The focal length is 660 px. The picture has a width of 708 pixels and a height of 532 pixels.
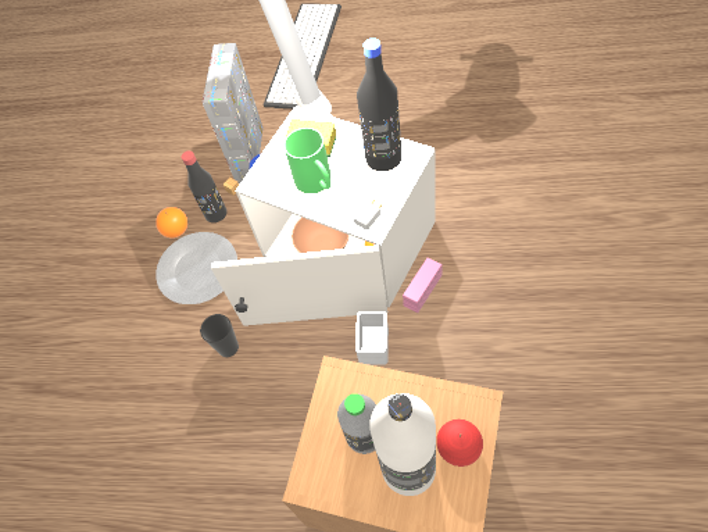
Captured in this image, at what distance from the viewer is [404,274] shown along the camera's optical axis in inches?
60.25

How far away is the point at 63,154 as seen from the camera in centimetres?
187.0

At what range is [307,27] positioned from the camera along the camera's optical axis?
6.581ft

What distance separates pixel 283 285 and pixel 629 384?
0.728m

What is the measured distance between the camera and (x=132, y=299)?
1.596 meters

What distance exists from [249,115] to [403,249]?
56.9 centimetres

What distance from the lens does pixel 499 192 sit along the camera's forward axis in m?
1.642

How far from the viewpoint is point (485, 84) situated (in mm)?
1829

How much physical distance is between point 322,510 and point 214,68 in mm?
1015

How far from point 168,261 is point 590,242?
3.299 ft

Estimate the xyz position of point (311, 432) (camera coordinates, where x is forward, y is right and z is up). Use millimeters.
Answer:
(1141, -73, -287)

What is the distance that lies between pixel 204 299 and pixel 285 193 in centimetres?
36.4

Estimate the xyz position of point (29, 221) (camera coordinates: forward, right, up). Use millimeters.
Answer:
(1757, -881, 121)

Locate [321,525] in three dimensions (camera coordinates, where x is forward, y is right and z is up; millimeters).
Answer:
(1224, -61, -478)

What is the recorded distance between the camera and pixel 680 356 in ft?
4.556

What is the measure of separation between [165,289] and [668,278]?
1.143 m

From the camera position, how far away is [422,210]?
147.4 centimetres

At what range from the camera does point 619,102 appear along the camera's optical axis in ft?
5.725
